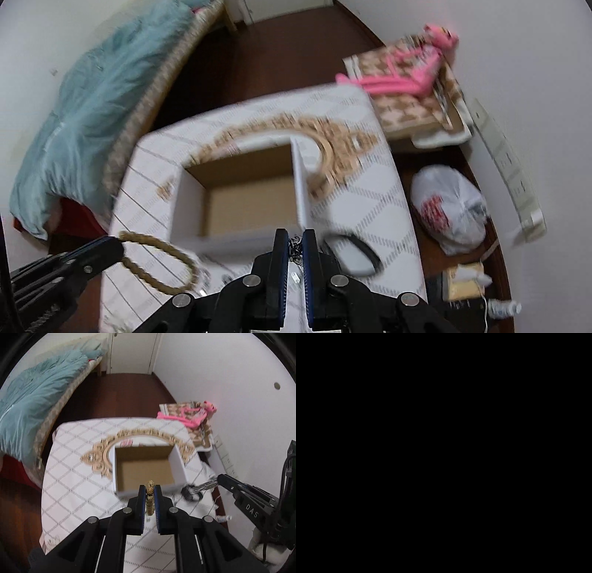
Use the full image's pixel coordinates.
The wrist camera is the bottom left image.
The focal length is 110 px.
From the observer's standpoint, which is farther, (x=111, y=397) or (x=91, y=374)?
(x=91, y=374)

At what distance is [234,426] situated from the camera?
1.902 feet

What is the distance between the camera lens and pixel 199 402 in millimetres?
894

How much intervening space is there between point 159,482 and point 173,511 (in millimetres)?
268

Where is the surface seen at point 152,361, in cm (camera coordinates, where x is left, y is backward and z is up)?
(-7.2, -168.0, 196.1)

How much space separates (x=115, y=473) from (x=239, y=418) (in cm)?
77.9

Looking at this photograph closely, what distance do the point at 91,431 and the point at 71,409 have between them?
43.21 inches

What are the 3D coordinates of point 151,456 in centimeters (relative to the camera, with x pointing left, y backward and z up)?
(-0.9, -36.4, 0.5)

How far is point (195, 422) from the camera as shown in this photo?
72.9 cm

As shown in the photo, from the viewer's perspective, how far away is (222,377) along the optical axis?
0.550 meters

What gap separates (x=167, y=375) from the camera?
1.375 m

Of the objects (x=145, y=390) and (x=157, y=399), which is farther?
(x=145, y=390)

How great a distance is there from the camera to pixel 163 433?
0.448 m

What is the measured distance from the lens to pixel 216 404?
697 millimetres

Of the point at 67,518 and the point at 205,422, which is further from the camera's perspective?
the point at 205,422

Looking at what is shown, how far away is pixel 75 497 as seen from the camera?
264mm

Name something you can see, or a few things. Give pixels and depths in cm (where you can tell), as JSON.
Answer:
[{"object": "open white cardboard box", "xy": [146, 470], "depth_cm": 34.9}, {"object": "teal duvet", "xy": [31, 396]}, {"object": "table", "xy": [74, 480], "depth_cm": 28.7}, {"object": "wooden bead bracelet", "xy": [150, 499]}]

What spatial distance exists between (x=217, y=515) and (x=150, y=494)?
0.915m
